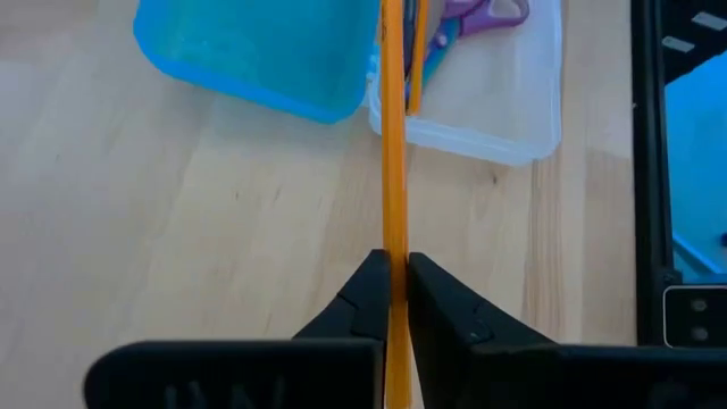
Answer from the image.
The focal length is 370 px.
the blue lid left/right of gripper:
Left.
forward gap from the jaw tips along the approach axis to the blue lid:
19.0 cm.
